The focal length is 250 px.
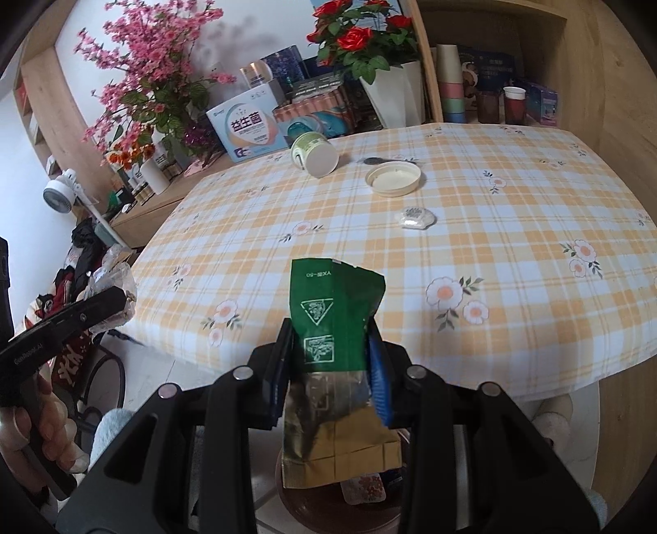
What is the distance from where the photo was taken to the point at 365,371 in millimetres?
97

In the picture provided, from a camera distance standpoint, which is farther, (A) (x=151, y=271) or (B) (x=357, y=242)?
(A) (x=151, y=271)

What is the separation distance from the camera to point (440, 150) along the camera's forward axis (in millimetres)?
422

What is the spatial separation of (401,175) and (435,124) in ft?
0.87

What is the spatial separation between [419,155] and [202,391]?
0.49m

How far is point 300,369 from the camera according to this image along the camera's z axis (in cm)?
9.7

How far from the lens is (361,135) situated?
0.57m

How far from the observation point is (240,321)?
0.962 feet

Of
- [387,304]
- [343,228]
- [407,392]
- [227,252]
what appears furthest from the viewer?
[227,252]

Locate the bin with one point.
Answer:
[296,505]

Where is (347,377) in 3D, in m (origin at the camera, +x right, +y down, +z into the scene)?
(0.007, 0.046, 0.095)

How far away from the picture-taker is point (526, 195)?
280 millimetres

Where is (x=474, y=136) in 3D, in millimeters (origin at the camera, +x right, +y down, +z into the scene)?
(317, -278, 434)

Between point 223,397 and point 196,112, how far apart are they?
131.2cm

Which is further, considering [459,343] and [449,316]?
[449,316]

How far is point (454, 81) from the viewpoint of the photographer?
44.2cm

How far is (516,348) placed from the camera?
0.562 feet

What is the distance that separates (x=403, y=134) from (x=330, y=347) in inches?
22.06
